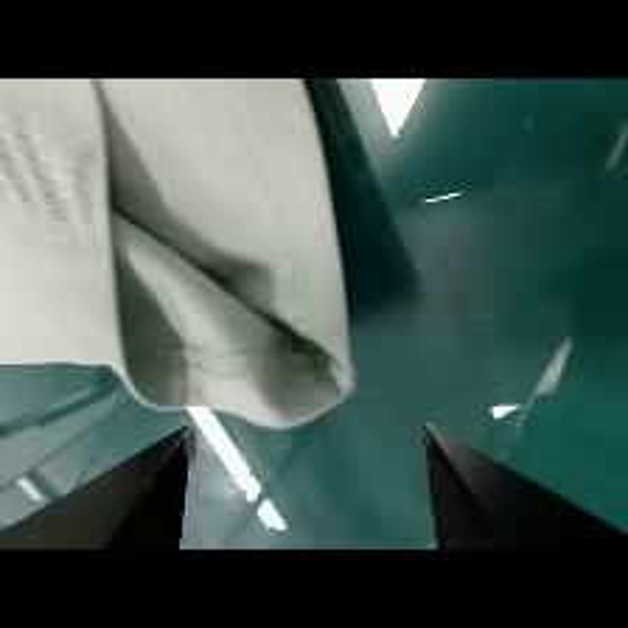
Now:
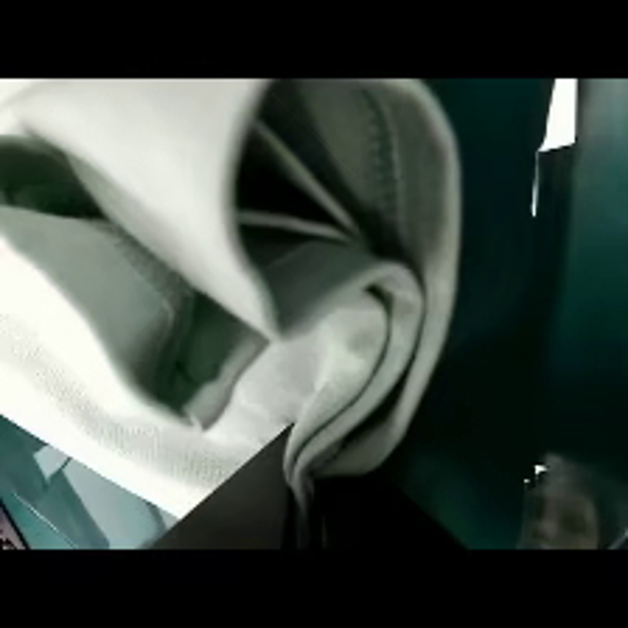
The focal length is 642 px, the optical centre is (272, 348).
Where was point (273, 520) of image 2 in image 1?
on the gripper
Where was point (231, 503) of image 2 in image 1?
on the gripper
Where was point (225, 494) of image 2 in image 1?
on the gripper
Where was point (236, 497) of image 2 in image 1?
on the gripper
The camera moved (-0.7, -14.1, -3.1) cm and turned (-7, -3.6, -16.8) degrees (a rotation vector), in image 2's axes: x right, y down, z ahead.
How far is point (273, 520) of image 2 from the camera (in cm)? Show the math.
Same point in image 1: it moves with the camera, so can't triangulate
Depth by eye ≈ 11.7 cm
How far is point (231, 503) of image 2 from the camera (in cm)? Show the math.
Same point in image 1: it moves with the camera, so can't triangulate
Depth by eye ≈ 12.1 cm
